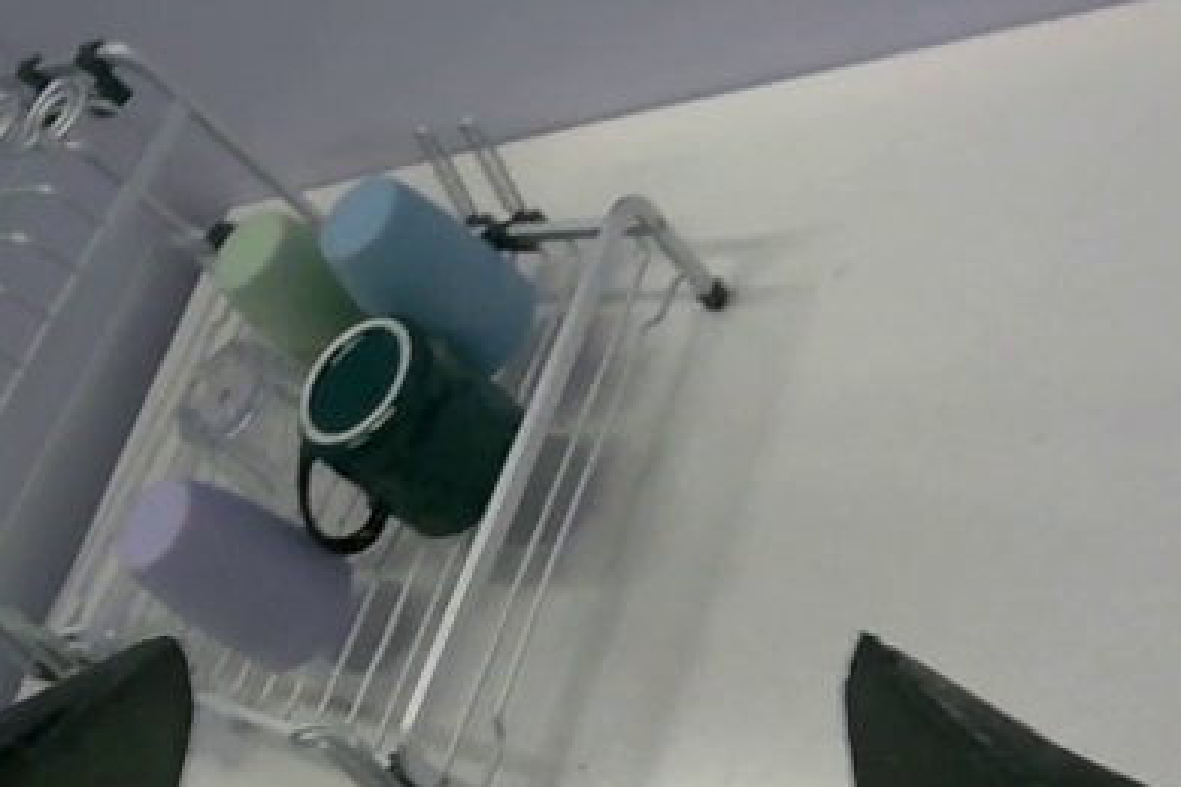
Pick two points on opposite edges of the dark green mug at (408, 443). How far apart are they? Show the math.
Actual size ≈ 10.2 cm
Opposite edges: (408, 322), (408, 525)
Apparent size = 525 - 322 = 203 px
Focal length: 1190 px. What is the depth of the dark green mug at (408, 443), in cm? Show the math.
Depth = focal length × actual size / apparent size = 1190 × 10.2 / 203 = 59.8 cm
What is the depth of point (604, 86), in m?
0.741
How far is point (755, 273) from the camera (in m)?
0.640
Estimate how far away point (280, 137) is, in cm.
88.9
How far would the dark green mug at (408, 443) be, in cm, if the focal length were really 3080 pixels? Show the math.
Depth = focal length × actual size / apparent size = 3080 × 10.2 / 203 = 154.8 cm
